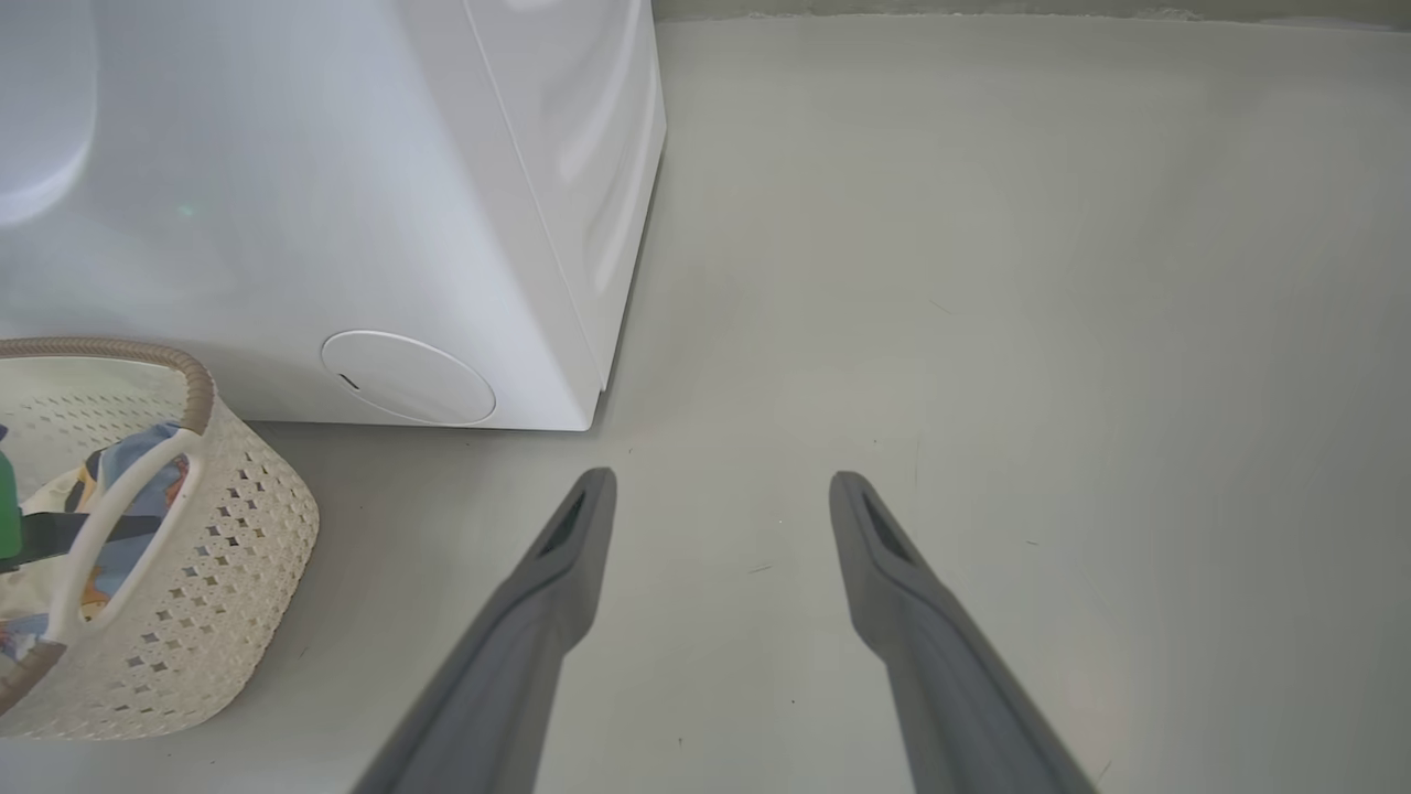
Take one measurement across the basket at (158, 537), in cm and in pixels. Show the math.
Physical span ≈ 22.0 cm
Opposite edges: (158, 346), (158, 733)
Span in pixels = 733 - 346 = 387 px
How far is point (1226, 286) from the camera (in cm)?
43.3
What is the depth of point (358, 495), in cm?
40.2
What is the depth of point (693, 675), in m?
0.312
